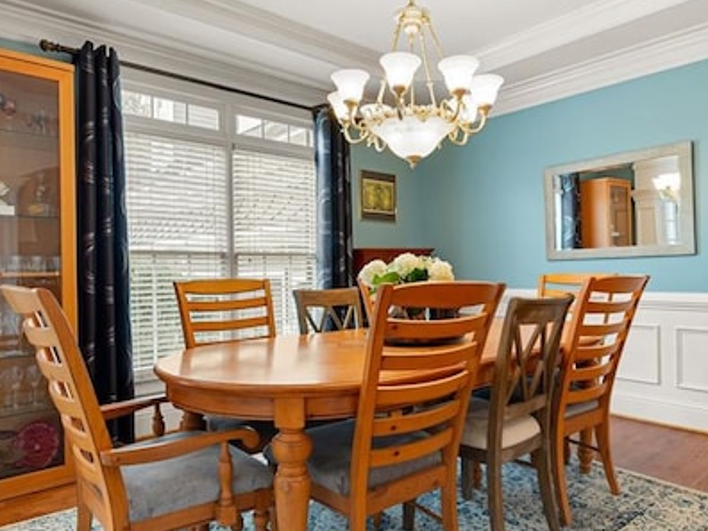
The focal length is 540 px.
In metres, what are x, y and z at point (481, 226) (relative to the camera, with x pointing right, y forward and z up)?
(1.15, 4.88, 0.35)

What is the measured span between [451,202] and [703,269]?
7.15 ft

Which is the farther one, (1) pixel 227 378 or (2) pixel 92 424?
(1) pixel 227 378

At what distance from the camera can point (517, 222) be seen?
4.60 m

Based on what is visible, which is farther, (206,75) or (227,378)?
(206,75)

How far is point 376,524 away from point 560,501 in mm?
781

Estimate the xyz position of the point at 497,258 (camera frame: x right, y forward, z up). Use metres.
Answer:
(1.26, 4.76, 0.06)

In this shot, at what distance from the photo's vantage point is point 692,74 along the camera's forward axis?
3.60m

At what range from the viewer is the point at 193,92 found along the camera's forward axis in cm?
380

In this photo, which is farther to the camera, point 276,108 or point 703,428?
point 276,108

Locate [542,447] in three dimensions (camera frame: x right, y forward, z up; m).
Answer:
(0.75, 2.15, -0.72)

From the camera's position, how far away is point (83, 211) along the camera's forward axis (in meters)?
3.10

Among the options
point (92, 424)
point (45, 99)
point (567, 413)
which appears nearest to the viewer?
point (92, 424)

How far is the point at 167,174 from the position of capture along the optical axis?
3.70 meters

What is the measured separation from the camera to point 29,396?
2.89 m

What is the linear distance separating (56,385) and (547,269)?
369 cm

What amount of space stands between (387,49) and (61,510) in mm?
3456

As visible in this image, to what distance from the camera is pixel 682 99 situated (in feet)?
12.0

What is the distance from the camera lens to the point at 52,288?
296 cm

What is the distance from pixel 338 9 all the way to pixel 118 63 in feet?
4.54

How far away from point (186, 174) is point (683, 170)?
133 inches

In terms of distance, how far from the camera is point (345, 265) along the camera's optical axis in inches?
171

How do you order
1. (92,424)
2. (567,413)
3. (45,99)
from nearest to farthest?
(92,424), (567,413), (45,99)
